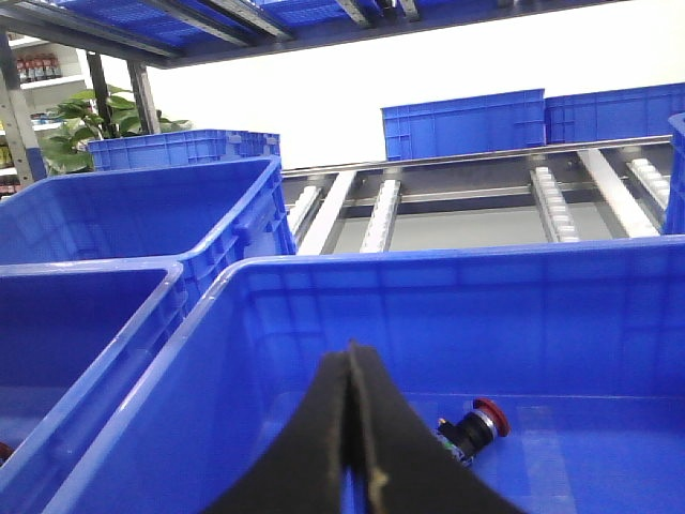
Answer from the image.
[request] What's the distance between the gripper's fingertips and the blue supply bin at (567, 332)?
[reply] Approximately 40.5 centimetres.
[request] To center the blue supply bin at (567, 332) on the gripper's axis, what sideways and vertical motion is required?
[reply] Right by 19.6 centimetres, down by 16.5 centimetres.
